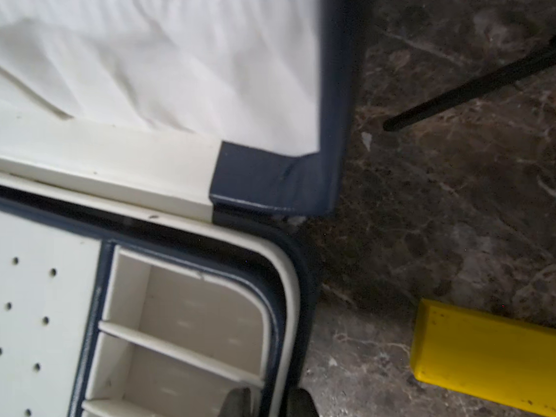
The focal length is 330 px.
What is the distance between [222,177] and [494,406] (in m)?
0.145

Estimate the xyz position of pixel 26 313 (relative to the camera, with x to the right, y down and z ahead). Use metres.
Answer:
(-0.085, 0.033, 0.107)

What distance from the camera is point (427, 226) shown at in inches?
5.88

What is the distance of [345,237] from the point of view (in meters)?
0.155

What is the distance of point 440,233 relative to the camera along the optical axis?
148 millimetres

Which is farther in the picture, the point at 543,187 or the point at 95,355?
the point at 543,187

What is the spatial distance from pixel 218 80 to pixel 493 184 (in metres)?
0.133

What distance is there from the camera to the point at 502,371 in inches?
5.12

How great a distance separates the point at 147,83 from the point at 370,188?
0.369 ft

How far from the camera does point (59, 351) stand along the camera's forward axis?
0.105 metres

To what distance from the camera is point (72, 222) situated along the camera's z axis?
10.2cm

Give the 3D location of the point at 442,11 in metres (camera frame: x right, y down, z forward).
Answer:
(0.072, -0.081, 0.151)

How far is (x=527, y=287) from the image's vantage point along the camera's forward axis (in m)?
0.142

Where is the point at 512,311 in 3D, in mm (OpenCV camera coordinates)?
(98, 40, 143)

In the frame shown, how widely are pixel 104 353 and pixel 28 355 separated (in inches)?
1.18

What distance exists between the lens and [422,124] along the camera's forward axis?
0.151 m

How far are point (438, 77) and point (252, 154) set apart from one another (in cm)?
10.4

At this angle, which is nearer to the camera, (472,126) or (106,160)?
(106,160)

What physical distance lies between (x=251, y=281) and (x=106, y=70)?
5.6 cm

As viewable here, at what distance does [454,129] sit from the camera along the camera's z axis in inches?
5.85

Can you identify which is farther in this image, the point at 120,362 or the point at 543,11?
the point at 543,11
